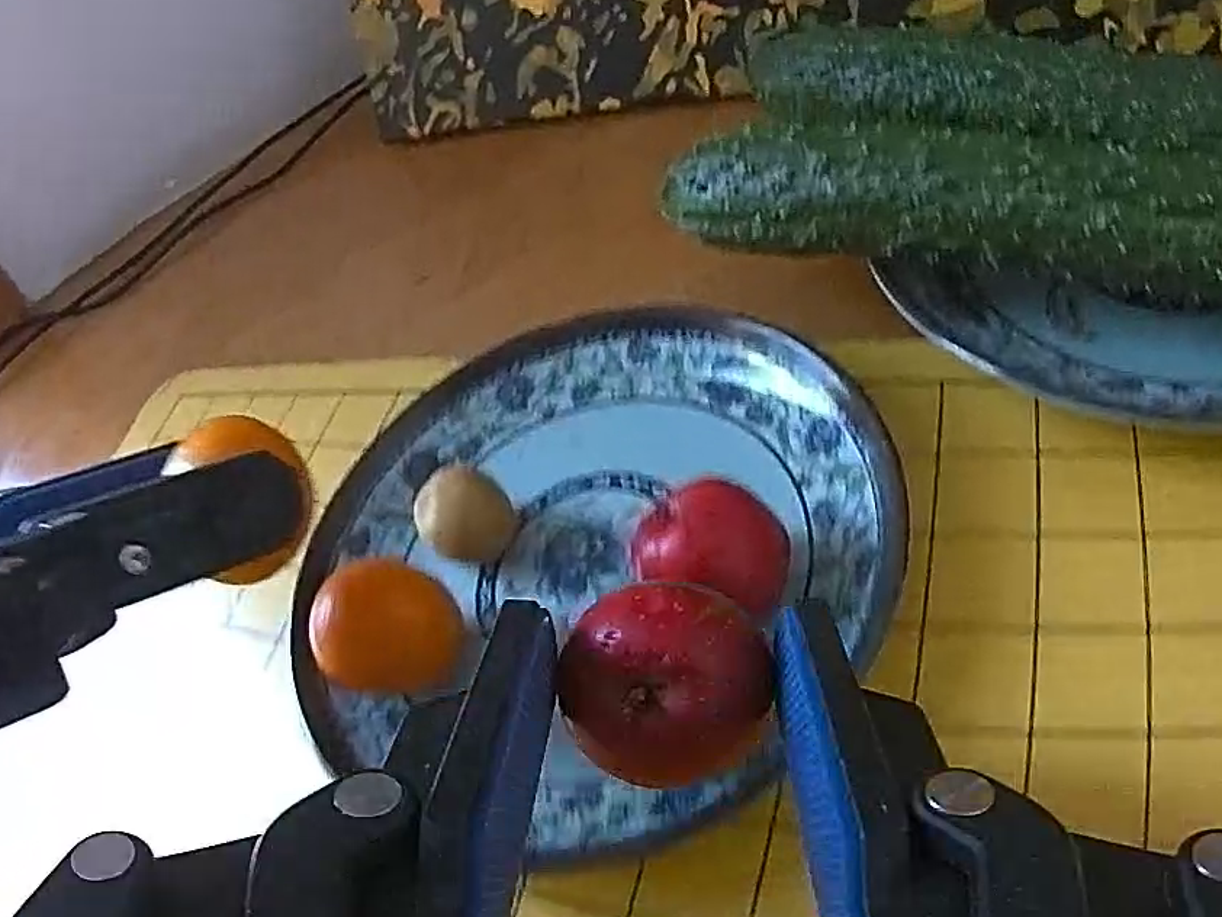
The red apple stays put; if you carried the small brown fruit at <466, 514> there, would you move it right or left across the image?
Right.
At a 4cm opening, is the small brown fruit at <466, 514> narrow enough for the gripper fingers? (Y/N)
Y.
which direction in depth does the red apple travel to get to the small brown fruit at <466, 514>: farther from the camera or closer to it?
Farther.
Answer up or down. In the frame, which way is the red apple from the small brown fruit at <466, 514>?
Down.
